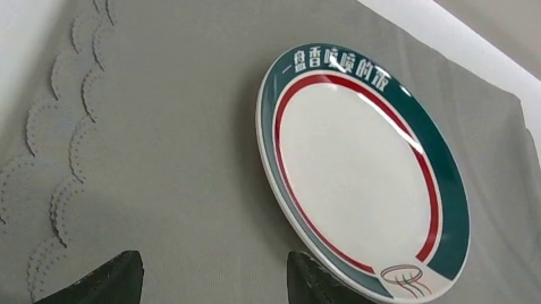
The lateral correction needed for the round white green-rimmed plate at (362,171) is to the right.
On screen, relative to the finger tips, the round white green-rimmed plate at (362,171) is higher.
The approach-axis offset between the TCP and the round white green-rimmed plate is 149 mm.
